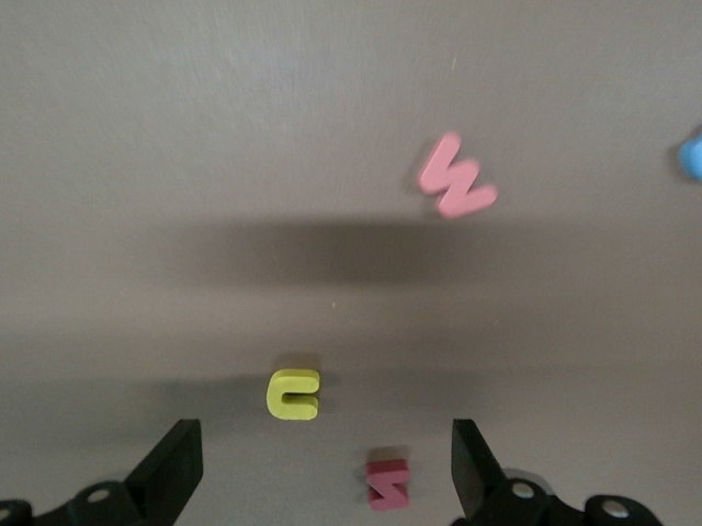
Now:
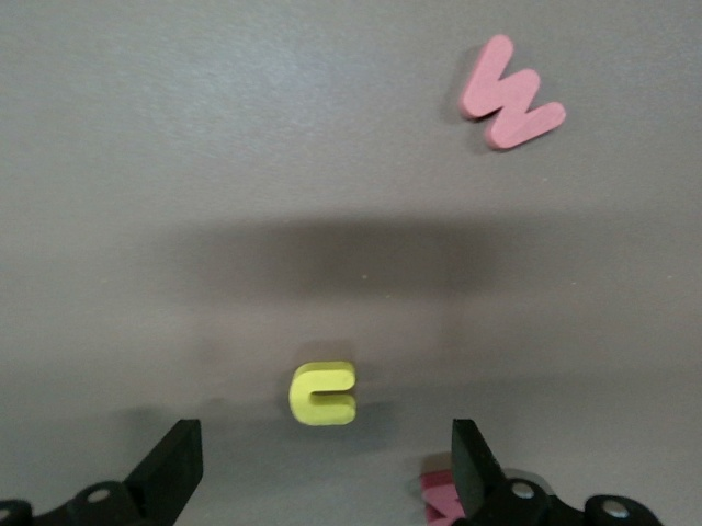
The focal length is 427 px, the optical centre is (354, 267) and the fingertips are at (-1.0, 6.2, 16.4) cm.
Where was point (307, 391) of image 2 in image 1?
[281, 392]
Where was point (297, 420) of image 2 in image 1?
[271, 413]
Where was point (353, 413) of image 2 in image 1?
[316, 411]
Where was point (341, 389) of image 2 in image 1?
[308, 392]
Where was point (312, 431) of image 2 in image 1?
[281, 423]
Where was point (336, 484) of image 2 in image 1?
[297, 468]
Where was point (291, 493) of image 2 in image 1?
[260, 472]
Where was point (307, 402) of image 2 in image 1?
[280, 401]
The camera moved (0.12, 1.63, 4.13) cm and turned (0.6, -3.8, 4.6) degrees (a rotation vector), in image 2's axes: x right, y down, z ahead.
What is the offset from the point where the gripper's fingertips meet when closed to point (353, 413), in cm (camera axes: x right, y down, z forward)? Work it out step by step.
Same point in image 1: (316, 411)
Lens distortion: small
Without the rotation = (316, 411) rotated by (-0.6, 3.8, -4.6) degrees = (356, 417)
Disparity in y = 417 − 413 = 4 px, too small to triangulate
Depth ≈ 16.1 cm
Right of the camera = (x − centre x) × depth / focal length = (353 − 354) × 16.1 / 427 = 0.0 cm
Down from the camera = (y − centre y) × depth / focal length = (413 − 267) × 16.1 / 427 = 5.5 cm
Offset = (right, down, depth) − fingertips = (0.0, 5.5, 16.1) − (-1.0, 6.2, 16.4) = (1.0, -0.7, -0.3) cm
Between the fingers? yes
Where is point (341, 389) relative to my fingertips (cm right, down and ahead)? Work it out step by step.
Same point in image 1: (308, 392)
Lens distortion: small
Without the rotation = (308, 392) rotated by (-0.6, 3.8, -4.6) degrees = (347, 398)
Disparity in y = 398 − 389 = 9 px, too small to triangulate
Depth ≈ 15.8 cm
Right of the camera = (x − centre x) × depth / focal length = (341 − 354) × 15.8 / 427 = -0.5 cm
Down from the camera = (y − centre y) × depth / focal length = (389 − 267) × 15.8 / 427 = 4.5 cm
Offset = (right, down, depth) − fingertips = (-0.5, 4.5, 15.8) − (-1.0, 6.2, 16.4) = (0.5, -1.7, -0.6) cm
Between the fingers? maybe
